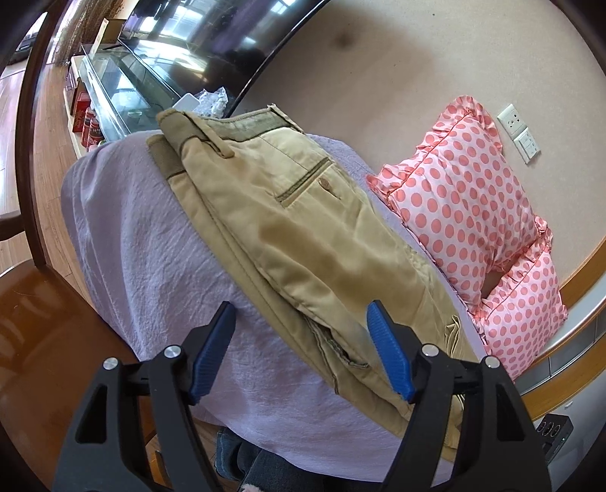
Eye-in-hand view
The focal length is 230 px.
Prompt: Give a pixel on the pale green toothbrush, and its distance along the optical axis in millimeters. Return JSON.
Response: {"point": null, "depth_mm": null}

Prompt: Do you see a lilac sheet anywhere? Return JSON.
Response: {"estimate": true}

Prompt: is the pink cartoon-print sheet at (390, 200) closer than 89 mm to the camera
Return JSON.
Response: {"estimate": null}

